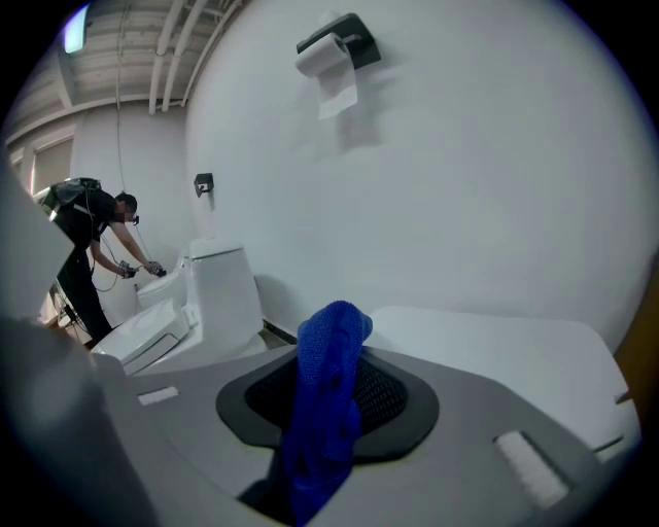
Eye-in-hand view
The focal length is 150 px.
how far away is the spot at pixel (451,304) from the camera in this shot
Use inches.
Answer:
Estimated at 11.7 in.
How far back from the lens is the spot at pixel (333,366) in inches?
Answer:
Estimated at 3.1 in.
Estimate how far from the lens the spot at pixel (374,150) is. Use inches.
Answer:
It's about 11.5 in away.
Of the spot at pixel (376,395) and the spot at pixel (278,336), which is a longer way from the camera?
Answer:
My answer is the spot at pixel (278,336).
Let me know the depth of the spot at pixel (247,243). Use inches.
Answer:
That's 29.7 in.
